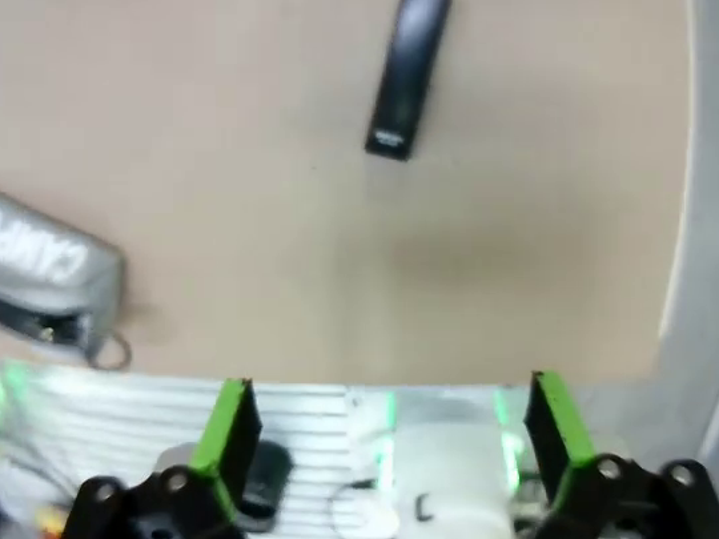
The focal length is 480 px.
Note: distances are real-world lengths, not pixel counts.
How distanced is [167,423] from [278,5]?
546 millimetres

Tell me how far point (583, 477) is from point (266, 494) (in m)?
0.528

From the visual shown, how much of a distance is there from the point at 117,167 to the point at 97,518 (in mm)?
332

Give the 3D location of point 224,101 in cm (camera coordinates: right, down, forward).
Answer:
(-9.8, -12.1, 32.8)

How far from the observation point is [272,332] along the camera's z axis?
38.9 cm

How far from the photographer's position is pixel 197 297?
1.262 feet

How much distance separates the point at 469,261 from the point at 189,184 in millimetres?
219

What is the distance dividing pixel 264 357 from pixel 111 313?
5.29 inches

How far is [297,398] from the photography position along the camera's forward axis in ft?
1.882

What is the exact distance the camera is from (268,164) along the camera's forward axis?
1.121ft

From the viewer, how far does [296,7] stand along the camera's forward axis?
0.985 feet

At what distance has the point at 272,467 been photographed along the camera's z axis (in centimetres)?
57.7

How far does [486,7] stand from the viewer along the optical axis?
0.288 meters

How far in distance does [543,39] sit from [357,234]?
0.639 feet

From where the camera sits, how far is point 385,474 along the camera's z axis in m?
0.521

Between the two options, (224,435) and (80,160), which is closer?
(224,435)

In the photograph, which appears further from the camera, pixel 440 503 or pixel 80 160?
pixel 440 503

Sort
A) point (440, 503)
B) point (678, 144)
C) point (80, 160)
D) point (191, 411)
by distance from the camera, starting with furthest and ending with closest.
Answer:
point (191, 411) > point (440, 503) > point (80, 160) > point (678, 144)

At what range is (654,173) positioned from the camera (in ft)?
1.033

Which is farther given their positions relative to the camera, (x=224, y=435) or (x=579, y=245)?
(x=579, y=245)

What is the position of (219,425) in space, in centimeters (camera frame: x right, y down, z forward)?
(-3.6, 4.0, 11.8)

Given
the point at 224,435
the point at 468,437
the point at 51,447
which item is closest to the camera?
the point at 224,435

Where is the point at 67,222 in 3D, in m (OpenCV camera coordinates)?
(-0.258, -0.040, 0.374)
